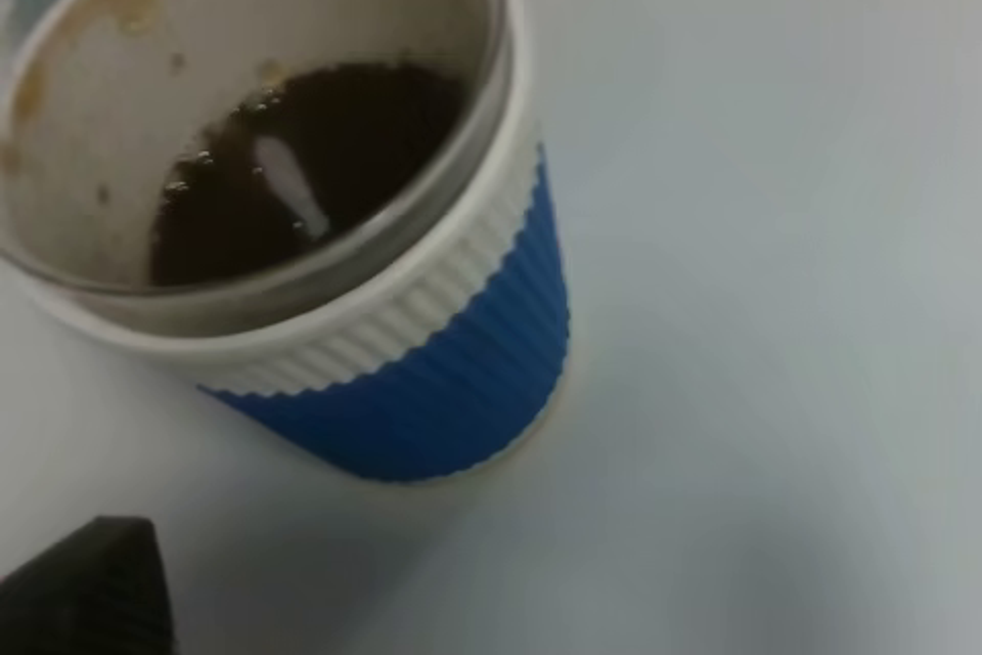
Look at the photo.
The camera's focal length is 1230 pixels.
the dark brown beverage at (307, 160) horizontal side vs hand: left
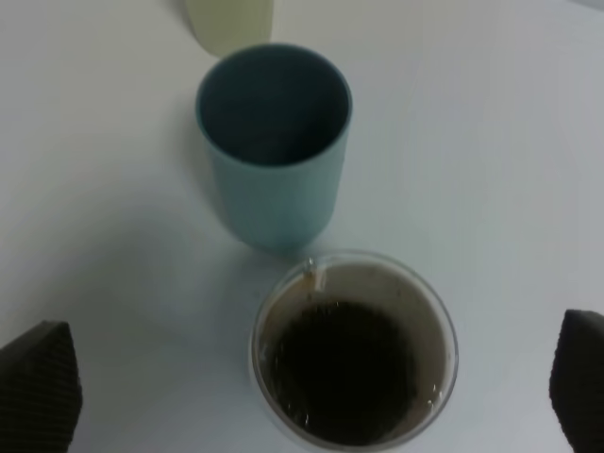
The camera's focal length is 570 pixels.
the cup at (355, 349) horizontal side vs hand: right
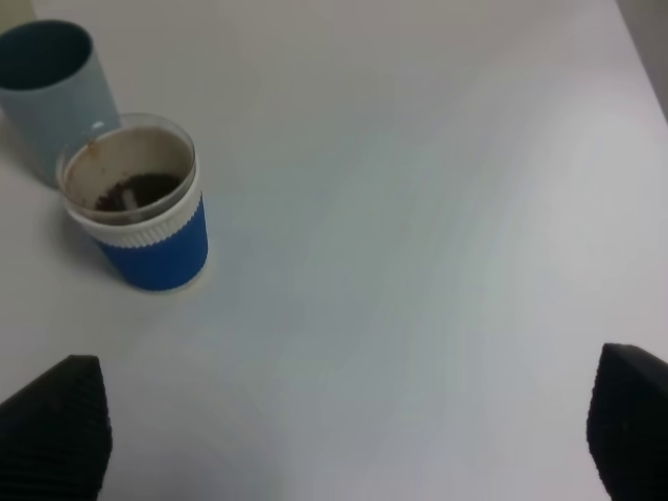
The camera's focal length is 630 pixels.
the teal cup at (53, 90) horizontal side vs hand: left
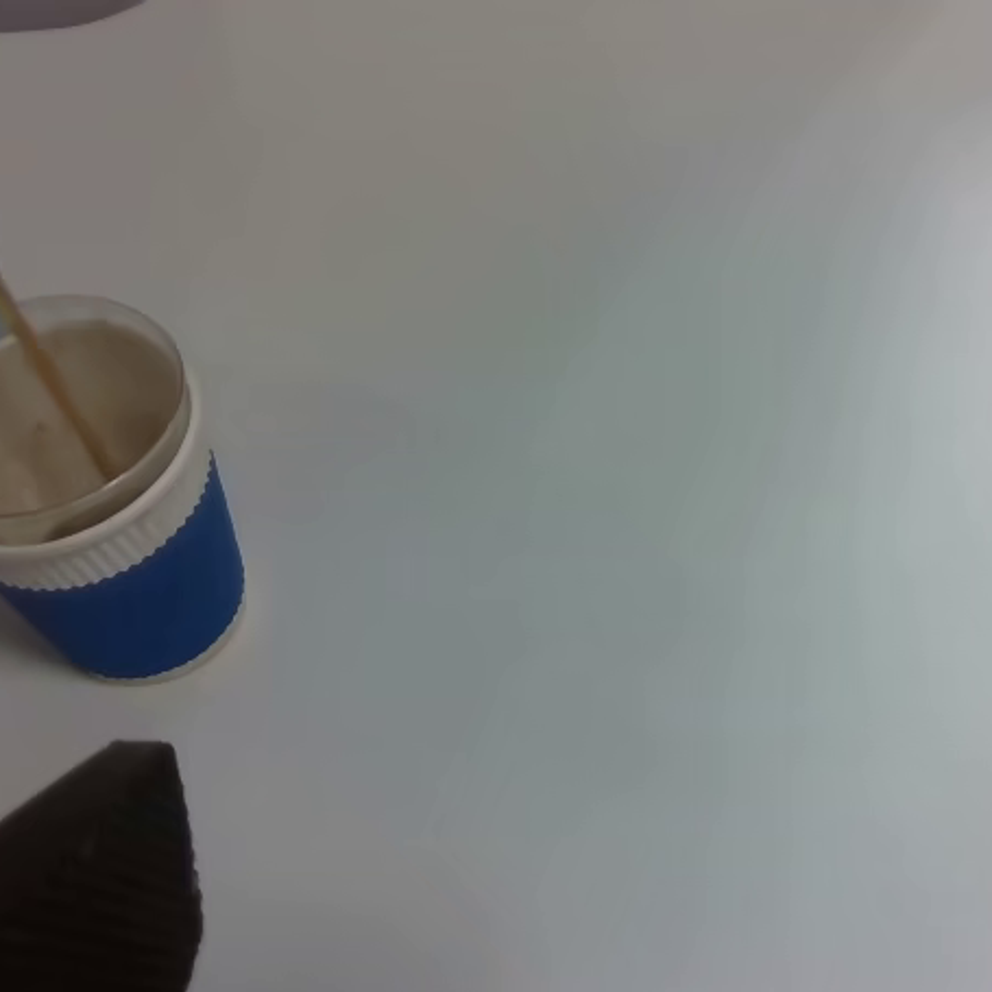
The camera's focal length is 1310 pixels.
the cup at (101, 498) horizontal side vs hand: left
